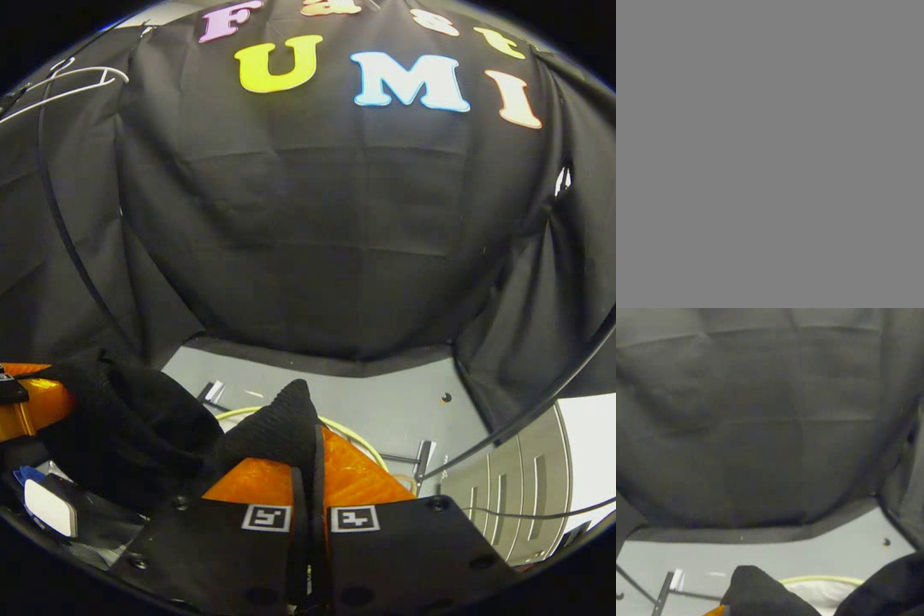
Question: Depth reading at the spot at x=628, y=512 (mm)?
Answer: About 1024 millimetres

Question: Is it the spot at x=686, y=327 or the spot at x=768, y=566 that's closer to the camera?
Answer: The spot at x=686, y=327

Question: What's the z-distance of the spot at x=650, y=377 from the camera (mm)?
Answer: About 734 millimetres

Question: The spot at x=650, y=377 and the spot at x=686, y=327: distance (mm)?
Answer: About 217 millimetres

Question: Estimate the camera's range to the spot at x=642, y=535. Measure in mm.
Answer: About 1073 millimetres

